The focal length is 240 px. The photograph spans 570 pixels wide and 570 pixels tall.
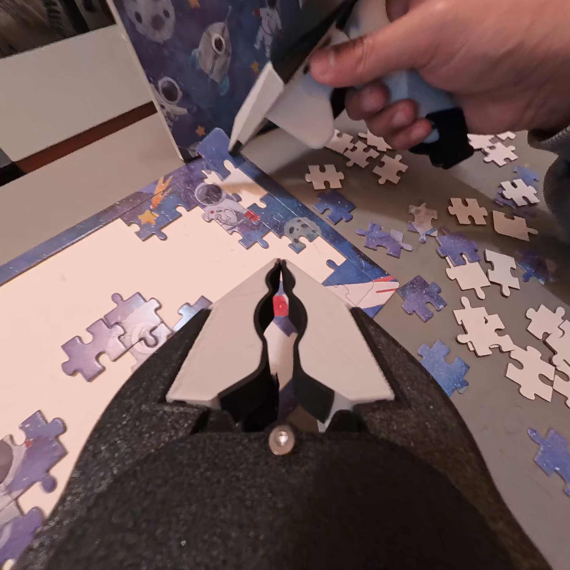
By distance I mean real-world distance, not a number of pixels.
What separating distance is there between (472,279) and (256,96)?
21.9 centimetres

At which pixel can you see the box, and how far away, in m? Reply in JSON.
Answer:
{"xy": [197, 61], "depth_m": 0.192}

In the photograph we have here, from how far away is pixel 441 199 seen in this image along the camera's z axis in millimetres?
238

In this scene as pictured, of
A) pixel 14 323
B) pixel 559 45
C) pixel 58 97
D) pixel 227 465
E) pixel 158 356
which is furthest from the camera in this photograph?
pixel 58 97

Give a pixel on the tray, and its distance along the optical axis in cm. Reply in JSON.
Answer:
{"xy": [92, 268], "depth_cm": 18.1}

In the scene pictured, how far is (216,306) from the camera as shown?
0.318 feet

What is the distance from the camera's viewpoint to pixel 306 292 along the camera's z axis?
105mm

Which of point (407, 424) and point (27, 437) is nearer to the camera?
point (407, 424)

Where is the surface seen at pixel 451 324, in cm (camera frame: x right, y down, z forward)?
(13.0, 3.1, 18.7)

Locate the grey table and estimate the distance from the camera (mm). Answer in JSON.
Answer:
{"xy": [503, 439], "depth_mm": 157}

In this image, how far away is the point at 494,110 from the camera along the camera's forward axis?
0.155 metres

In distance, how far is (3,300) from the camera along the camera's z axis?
0.547ft

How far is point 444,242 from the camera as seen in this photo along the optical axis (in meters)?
0.216

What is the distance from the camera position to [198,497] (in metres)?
0.043

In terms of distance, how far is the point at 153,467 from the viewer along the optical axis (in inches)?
1.86

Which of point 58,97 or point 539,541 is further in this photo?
point 58,97

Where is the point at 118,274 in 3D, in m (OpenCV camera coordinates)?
(-0.126, -0.008, 0.181)

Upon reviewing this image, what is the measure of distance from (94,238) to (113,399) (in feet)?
0.590

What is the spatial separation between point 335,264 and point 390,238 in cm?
5.9

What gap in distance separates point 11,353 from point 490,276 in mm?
359
